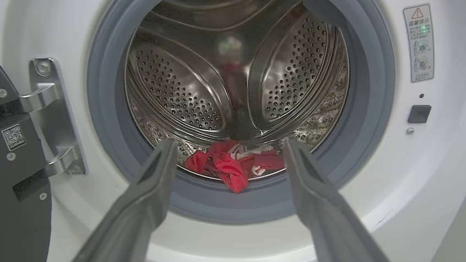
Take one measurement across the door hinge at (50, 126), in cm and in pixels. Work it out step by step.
True size ≈ 12.1 cm
Edges: (32, 59), (62, 171)
Apparent size = √((62 - 32)² + (171 - 59)²) = 116 px
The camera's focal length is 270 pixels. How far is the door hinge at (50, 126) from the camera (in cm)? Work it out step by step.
Distance = focal length × true size / apparent size = 270 × 12.1 / 116 = 28.2 cm
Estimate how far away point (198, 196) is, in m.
0.387
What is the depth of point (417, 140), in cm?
33.2
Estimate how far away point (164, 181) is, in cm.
9.2
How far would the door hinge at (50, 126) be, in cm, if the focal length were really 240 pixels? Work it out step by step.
Distance = focal length × true size / apparent size = 240 × 12.1 / 116 = 25.0 cm
